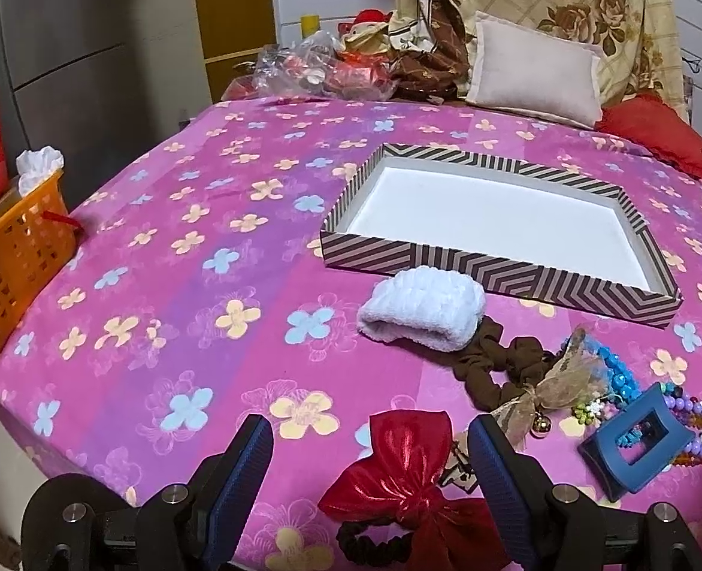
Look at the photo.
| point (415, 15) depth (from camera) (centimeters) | 91 |
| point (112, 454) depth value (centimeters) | 20 |
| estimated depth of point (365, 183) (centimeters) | 41 |
